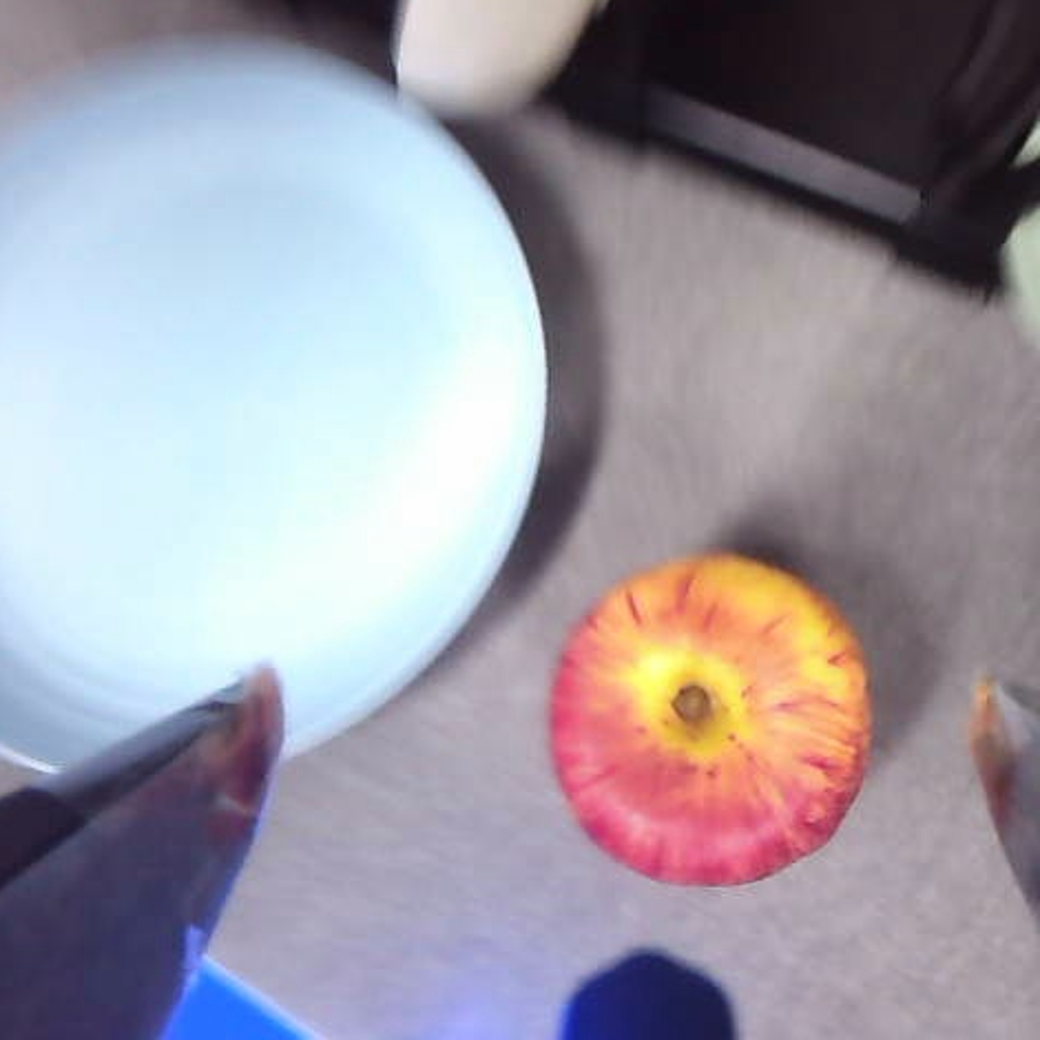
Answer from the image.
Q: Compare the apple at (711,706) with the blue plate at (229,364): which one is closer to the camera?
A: apple
